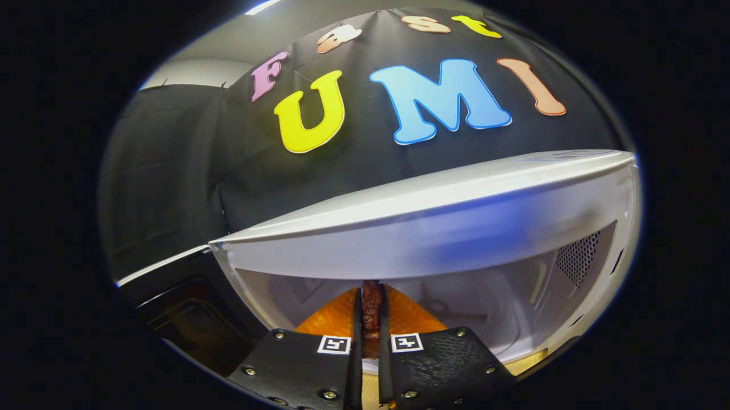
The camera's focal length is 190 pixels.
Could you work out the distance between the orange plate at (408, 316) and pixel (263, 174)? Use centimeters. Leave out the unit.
69.5
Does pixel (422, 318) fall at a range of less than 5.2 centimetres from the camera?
no
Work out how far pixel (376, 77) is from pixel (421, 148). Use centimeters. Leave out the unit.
30.4
